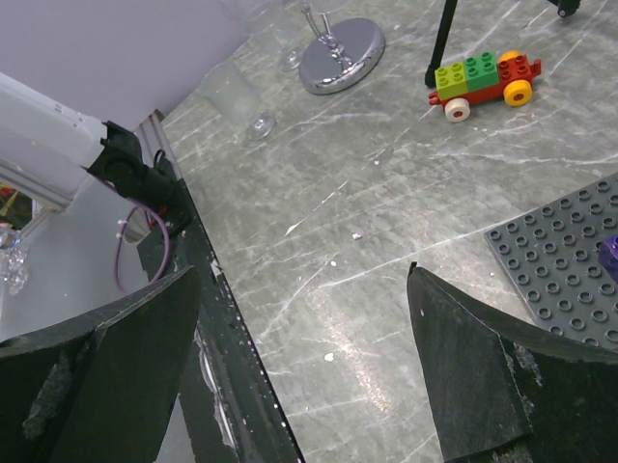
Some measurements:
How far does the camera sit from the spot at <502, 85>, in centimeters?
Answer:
The spot at <502, 85> sits about 41.6 cm away.
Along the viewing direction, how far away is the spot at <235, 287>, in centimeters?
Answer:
Roughly 50.5 cm.
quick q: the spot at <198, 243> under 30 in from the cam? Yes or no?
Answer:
Yes.
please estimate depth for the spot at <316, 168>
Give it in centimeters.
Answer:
The spot at <316, 168> sits about 53.3 cm away.
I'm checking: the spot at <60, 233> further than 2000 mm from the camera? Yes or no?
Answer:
No.
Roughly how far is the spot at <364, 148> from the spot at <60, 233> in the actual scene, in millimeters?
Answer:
Approximately 709 mm.
